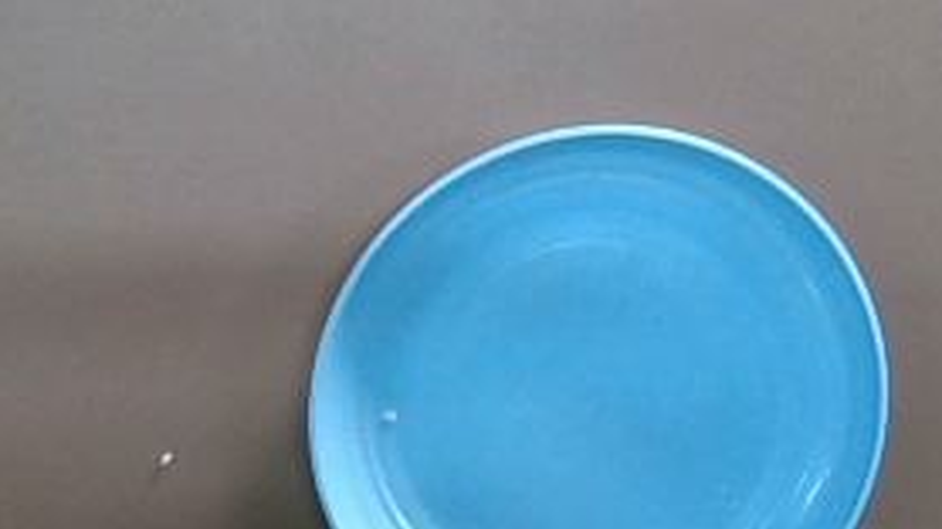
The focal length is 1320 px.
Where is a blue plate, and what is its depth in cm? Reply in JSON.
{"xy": [598, 388], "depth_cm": 46.4}
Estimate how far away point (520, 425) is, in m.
0.47
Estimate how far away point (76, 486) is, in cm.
46.6
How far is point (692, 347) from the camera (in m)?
0.46
